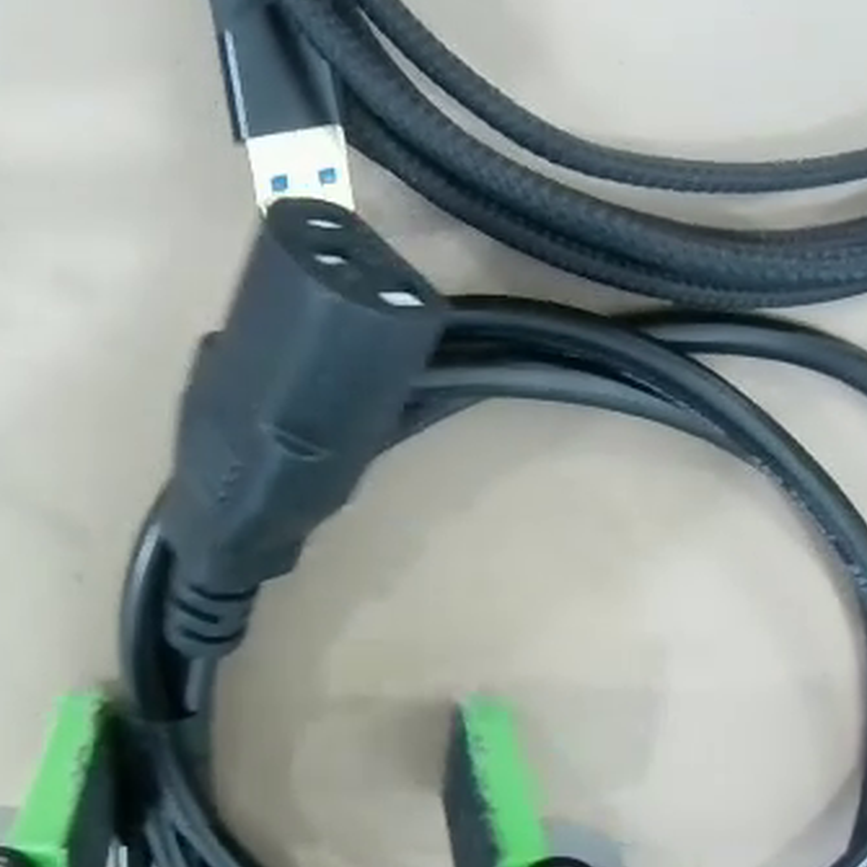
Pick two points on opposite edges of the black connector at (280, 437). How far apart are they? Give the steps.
Physical span ~ 2.1 cm
Opposite edges: (186, 389), (359, 477)
Span in pixels = sqrt((359 - 186)**2 + (477 - 389)**2) = 194 px
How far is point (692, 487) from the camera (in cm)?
14.6
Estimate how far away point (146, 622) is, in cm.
12.3
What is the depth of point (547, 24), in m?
0.120
